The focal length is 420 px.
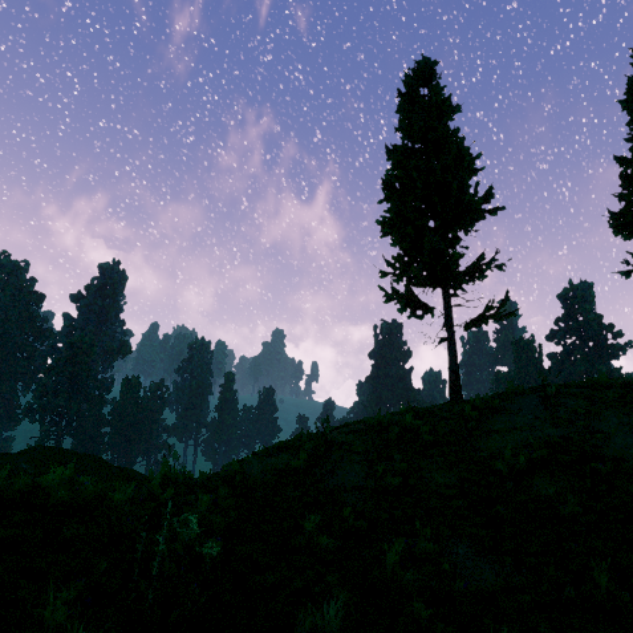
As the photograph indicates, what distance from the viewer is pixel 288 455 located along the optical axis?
1078cm

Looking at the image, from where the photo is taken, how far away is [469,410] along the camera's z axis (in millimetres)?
10866

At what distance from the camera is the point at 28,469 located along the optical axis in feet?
34.4

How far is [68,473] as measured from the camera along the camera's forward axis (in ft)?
18.2

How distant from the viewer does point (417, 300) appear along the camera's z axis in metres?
16.3

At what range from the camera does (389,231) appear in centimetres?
1740

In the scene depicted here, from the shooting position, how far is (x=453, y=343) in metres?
15.7

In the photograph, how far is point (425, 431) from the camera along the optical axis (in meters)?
10.0

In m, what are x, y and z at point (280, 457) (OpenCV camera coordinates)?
(-0.88, 3.60, 10.82)

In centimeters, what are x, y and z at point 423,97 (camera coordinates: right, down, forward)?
(518, -1038, 2029)

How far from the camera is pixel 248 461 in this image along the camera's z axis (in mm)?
11248
